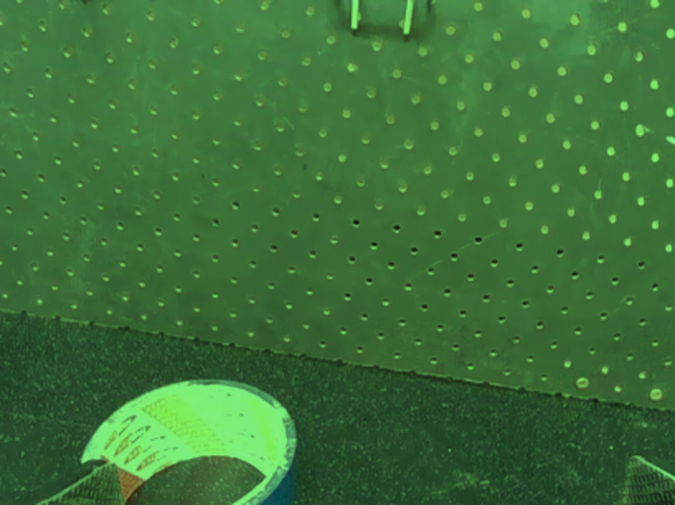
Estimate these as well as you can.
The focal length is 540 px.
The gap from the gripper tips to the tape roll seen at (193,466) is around 22cm.
